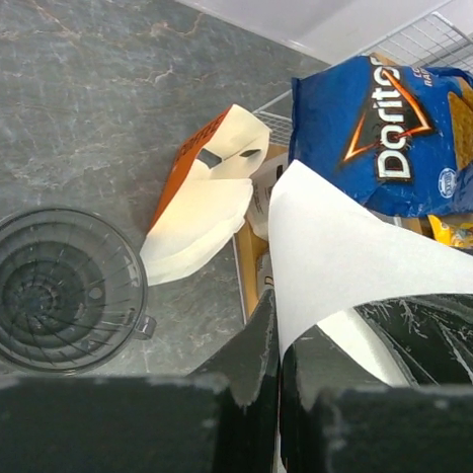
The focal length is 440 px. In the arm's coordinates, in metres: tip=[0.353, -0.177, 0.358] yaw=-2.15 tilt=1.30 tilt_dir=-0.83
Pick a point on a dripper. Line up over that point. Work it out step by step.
Dripper: pixel (53, 289)
Spot straight below the gripper: (282, 298)
Gap right in the picture: about -0.012 m
Gap up in the picture: about 0.041 m
Picture right, in the arm's axes = (cos(yaw), sin(yaw)) = (cos(-2.15), sin(-2.15)) = (-0.547, -0.837)
Picture up, in the arm's axes = (-sin(yaw), cos(yaw)) = (0.837, -0.547)
Move = gap right * picture right + gap up * picture up = -0.012 * (-0.547, -0.837) + 0.041 * (0.837, -0.547) = (0.041, -0.012) m
Goal = tip + move = (0.353, -0.177) + (0.041, -0.012) = (0.394, -0.189) m
Distance to move = sqrt(0.041^2 + (-0.012)^2) = 0.043 m
Lined up before moving (within 0.02 m)? 0.043 >= 0.02, so no
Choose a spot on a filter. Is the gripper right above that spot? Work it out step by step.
Filter: pixel (358, 252)
Spot straight below the gripper: (282, 298)
Gap right in the picture: about -0.001 m
Gap up in the picture: about 0.009 m
Picture right, in the arm's axes = (cos(yaw), sin(yaw)) = (cos(-2.15), sin(-2.15)) = (-0.547, -0.837)
Picture up, in the arm's axes = (-sin(yaw), cos(yaw)) = (0.837, -0.547)
Move = gap right * picture right + gap up * picture up = -0.001 * (-0.547, -0.837) + 0.009 * (0.837, -0.547) = (0.008, -0.004) m
Goal = tip + move = (0.353, -0.177) + (0.008, -0.004) = (0.361, -0.181) m
Distance to move = sqrt(0.008^2 + (-0.004)^2) = 0.009 m
Lined up (within 0.02 m)? 0.009 < 0.02, so yes
